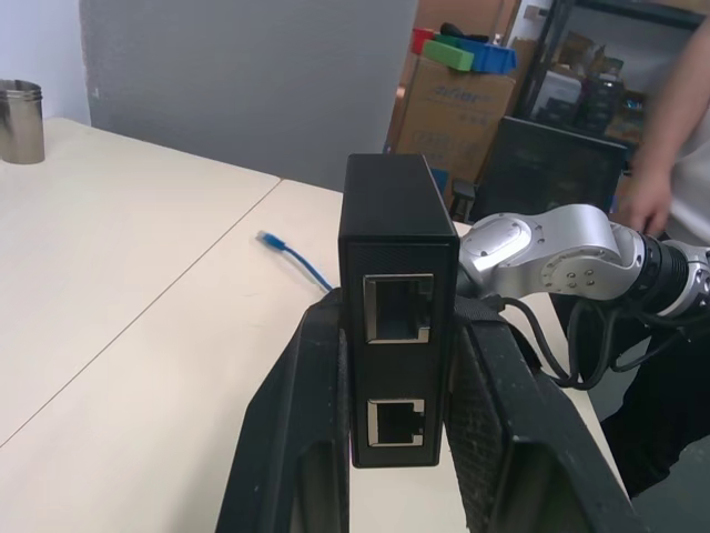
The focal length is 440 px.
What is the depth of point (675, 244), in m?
0.341
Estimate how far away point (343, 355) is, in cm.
7.2
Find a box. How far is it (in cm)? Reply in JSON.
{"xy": [394, 222], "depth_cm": 7.8}
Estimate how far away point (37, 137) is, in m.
0.543
